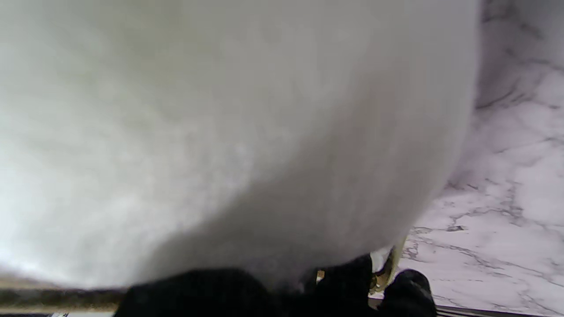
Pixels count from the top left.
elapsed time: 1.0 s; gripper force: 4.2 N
delta depth point column 543, row 292 vs point column 518, row 52 in m? Leave out the unit.
Answer: 0.164
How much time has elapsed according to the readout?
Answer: 1.0 s
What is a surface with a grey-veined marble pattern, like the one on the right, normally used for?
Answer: As a countertop, tabletop or floor
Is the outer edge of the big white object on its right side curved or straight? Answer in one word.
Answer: Curved
How far back from the lens is the white pillow seen at column 211, row 132 in m? Leave out the unit.
Answer: 0.079
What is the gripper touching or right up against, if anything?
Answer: A soft white fabric object
